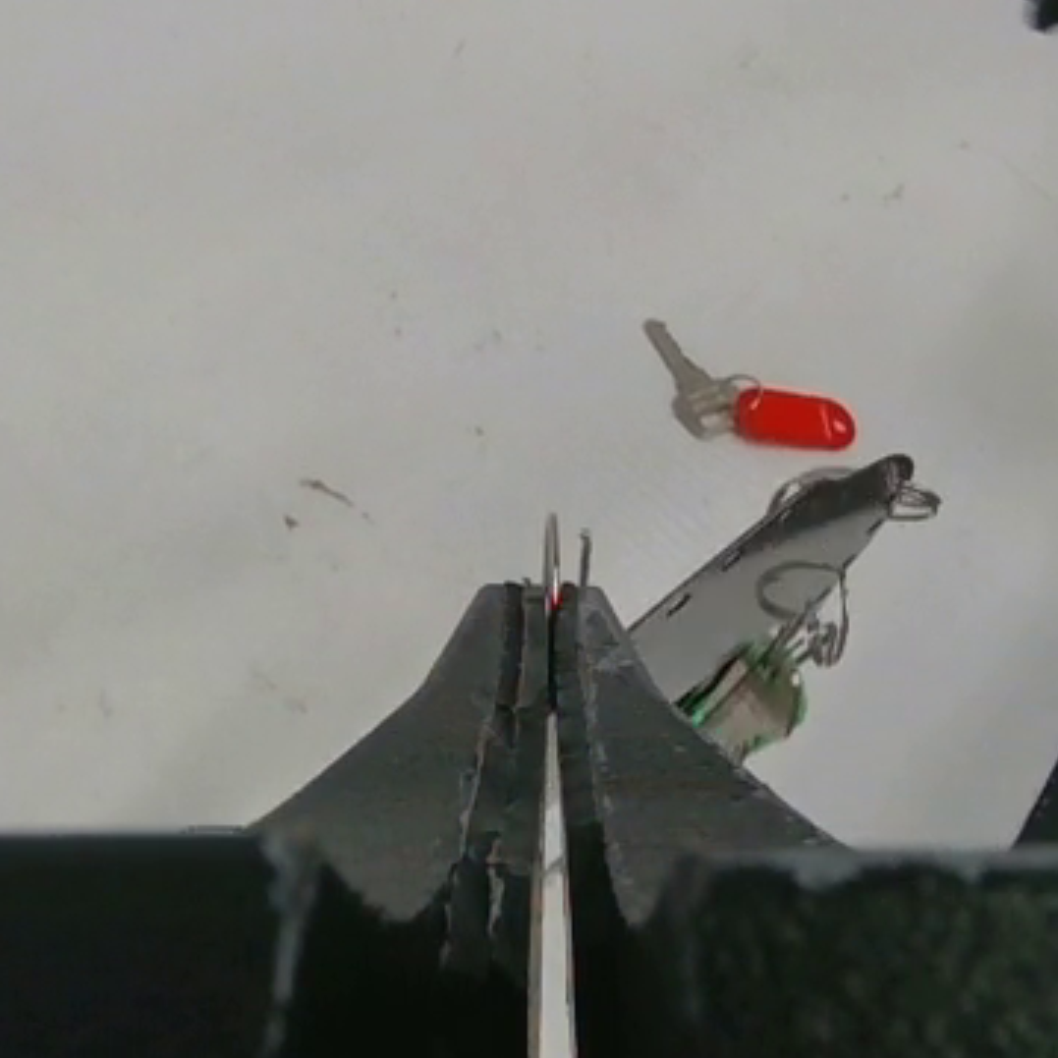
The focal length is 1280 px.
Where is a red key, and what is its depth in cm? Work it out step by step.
Position in the image: (782, 417)
Opposite edges: (734, 410), (856, 429)
Apparent size = sqrt((856 - 734)^2 + (429 - 410)^2) = 123 px
Actual size: about 4.6 cm
Distance = focal length * actual size / apparent size = 1280 * 4.6 / 123 = 47.9 cm
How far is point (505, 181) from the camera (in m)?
0.49
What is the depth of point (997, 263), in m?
0.53
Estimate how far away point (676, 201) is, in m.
0.50
